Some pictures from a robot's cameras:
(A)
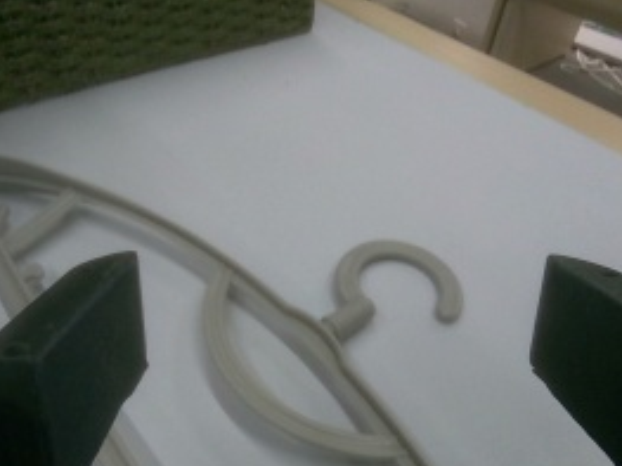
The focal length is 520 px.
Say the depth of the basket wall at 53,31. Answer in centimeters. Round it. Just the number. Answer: 35
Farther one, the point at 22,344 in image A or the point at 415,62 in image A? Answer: point at 415,62 in image A
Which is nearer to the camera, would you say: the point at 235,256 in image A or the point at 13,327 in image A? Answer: point at 13,327 in image A
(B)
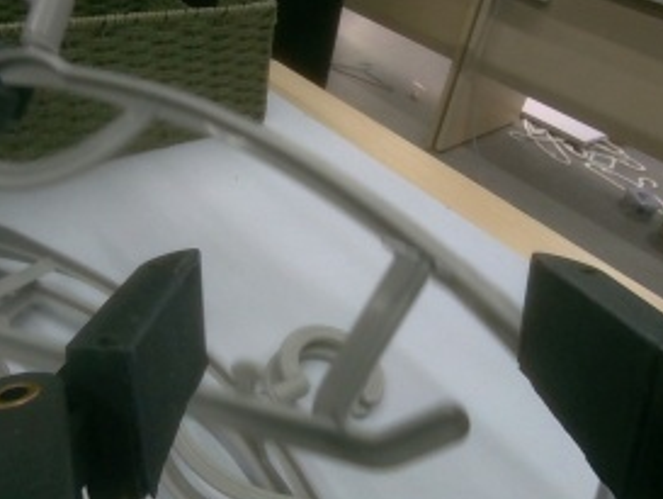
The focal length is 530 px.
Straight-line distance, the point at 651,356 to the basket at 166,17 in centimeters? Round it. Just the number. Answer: 43
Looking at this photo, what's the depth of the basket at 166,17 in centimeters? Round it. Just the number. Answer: 41
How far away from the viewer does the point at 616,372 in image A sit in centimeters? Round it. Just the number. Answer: 8
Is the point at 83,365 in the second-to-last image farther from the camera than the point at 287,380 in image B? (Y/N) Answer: N
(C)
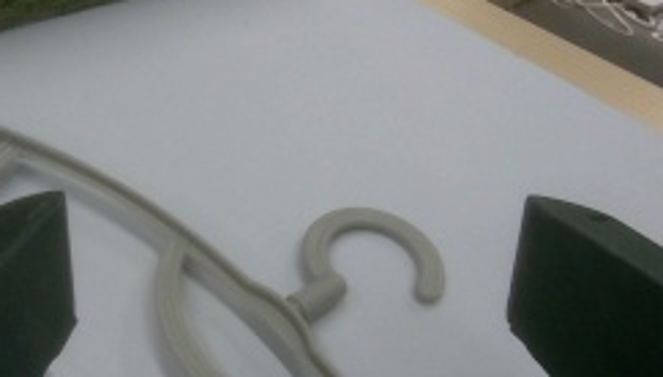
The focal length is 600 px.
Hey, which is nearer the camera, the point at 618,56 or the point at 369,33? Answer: point at 369,33
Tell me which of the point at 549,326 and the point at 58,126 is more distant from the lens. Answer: point at 58,126
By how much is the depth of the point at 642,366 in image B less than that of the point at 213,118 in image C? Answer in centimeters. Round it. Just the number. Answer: 26
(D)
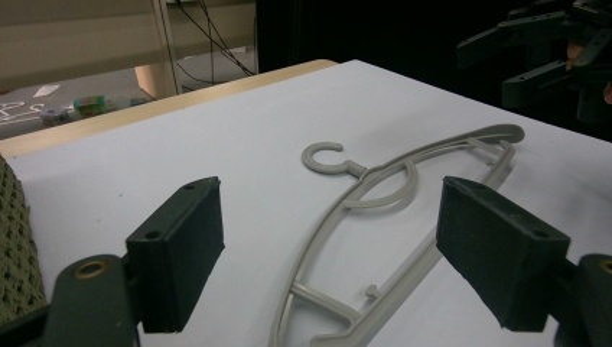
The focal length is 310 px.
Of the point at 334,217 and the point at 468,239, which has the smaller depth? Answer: point at 468,239
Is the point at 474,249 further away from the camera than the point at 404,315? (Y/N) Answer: N
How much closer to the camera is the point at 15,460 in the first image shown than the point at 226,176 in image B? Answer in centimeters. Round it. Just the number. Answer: 40
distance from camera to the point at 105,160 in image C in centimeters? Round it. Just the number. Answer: 30
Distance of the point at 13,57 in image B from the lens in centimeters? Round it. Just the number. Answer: 20
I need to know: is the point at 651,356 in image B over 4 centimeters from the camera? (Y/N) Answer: Y
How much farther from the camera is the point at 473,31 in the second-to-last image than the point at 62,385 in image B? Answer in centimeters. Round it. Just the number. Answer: 43
